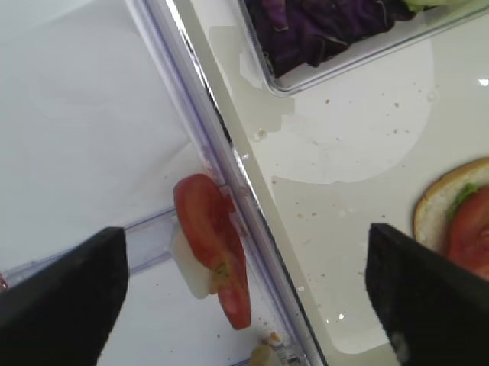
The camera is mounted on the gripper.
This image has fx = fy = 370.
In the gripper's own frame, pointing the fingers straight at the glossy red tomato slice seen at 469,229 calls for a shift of 14cm to the right and 5cm down.
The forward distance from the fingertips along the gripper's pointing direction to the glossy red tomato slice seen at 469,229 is 10cm.
